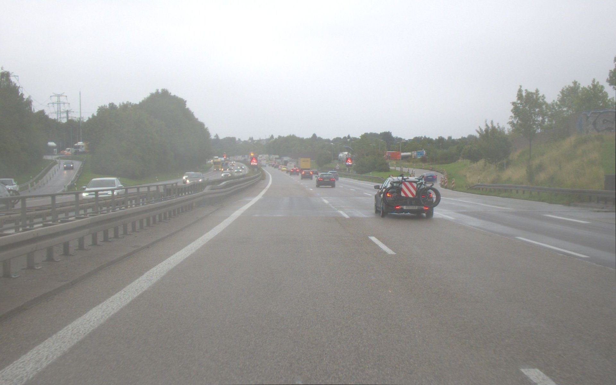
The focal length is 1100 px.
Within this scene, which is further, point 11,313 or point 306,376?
point 11,313

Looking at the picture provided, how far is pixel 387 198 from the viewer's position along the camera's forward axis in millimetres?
40416

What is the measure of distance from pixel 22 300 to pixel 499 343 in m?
5.58

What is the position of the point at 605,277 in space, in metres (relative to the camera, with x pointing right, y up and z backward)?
(4.55, -1.34, -16.70)

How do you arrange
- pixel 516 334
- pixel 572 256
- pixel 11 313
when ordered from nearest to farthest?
1. pixel 516 334
2. pixel 11 313
3. pixel 572 256

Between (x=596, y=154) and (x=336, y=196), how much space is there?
4419 cm

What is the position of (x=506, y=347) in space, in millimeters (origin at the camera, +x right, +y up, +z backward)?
(1785, -1408, -9809)

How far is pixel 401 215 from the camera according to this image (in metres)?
36.4

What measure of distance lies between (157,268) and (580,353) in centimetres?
905

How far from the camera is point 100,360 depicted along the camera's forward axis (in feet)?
29.8

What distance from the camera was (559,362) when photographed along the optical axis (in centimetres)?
913

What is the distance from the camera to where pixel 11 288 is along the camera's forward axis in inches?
542

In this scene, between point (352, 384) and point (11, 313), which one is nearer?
point (352, 384)

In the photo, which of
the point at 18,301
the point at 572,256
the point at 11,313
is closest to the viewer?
the point at 11,313

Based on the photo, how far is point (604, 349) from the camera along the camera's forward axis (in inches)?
389

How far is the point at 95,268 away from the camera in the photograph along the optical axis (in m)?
16.7

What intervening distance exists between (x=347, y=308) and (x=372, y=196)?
24.2 m

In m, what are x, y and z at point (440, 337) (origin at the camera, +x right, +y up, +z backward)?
(1.27, -1.39, -10.36)

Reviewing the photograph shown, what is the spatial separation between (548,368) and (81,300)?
6524 mm

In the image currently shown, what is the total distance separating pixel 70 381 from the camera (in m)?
8.26

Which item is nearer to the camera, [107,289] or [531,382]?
[531,382]

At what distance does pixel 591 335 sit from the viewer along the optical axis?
1071 cm

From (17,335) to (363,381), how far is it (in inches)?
148
